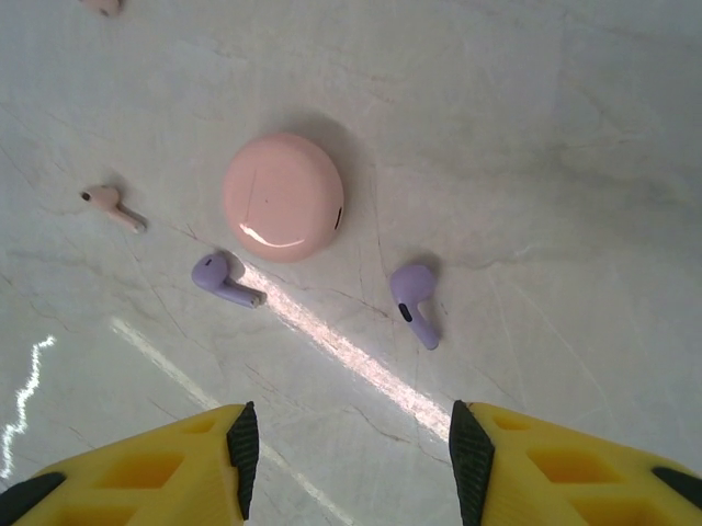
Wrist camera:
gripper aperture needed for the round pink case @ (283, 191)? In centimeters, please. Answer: 4.6 centimeters
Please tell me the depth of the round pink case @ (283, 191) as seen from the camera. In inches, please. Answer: 6.1 inches
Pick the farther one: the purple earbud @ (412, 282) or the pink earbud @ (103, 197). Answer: the pink earbud
